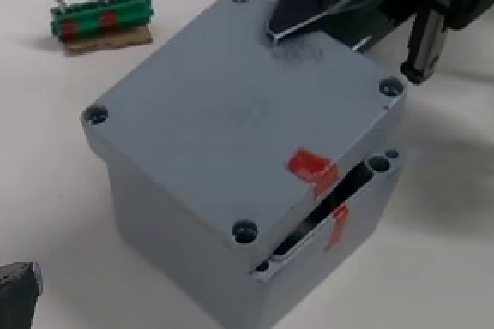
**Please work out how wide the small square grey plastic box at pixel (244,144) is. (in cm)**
about 10.0 cm

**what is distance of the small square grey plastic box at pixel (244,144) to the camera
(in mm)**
about 200 mm

